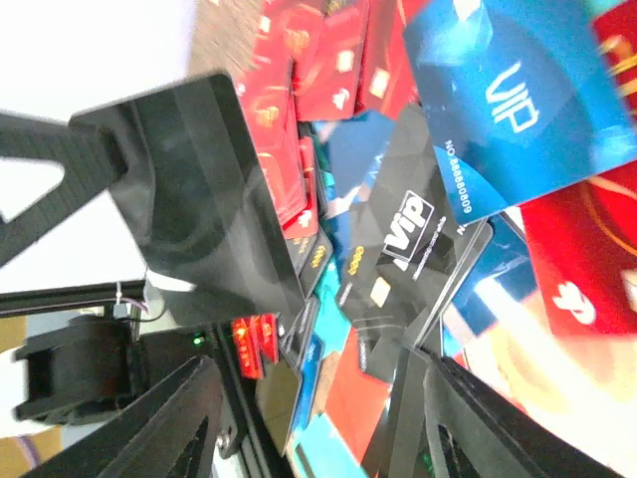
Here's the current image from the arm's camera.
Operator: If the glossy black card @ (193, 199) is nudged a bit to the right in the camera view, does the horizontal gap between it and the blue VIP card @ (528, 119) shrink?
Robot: yes
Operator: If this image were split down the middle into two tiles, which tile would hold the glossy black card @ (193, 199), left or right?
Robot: left
